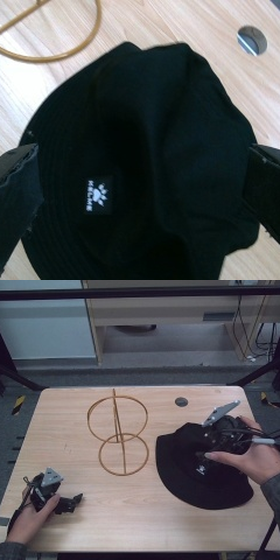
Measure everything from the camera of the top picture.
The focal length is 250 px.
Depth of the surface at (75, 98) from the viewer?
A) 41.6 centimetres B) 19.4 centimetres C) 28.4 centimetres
C
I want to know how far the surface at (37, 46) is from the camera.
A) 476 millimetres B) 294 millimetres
B
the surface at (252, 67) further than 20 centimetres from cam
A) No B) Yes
B
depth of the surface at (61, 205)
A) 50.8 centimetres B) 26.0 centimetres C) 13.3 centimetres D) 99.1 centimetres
B
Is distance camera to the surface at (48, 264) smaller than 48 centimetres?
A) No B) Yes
B
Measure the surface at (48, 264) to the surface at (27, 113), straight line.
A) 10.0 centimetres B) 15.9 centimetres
B
